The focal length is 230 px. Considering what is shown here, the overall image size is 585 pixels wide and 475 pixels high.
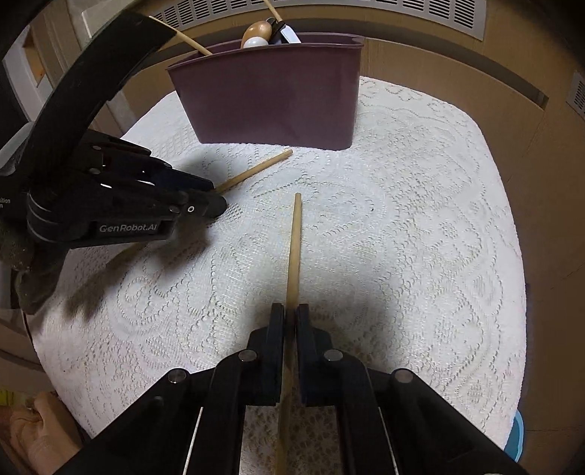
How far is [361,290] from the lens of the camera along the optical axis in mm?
136

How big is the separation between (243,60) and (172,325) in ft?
0.69

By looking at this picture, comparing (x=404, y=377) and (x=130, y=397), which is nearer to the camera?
(x=404, y=377)

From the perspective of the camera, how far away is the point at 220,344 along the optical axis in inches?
4.89

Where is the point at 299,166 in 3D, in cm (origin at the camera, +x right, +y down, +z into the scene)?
(0.6, -6.3, 19.9)

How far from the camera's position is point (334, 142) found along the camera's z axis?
0.20m

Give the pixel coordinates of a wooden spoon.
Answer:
[256,32]

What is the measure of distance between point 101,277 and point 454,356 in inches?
11.34

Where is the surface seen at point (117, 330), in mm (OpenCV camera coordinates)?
(-138, 71, 131)

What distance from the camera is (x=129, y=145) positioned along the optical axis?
13.7 centimetres

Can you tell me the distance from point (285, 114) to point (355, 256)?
0.14m

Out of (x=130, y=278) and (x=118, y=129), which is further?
(x=118, y=129)

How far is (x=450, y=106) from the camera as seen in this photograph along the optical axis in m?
0.25

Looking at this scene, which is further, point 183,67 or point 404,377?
point 183,67

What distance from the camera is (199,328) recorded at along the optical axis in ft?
0.43

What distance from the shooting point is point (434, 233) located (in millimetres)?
151

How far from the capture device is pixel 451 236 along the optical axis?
14.8 centimetres

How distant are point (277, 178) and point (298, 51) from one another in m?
0.11
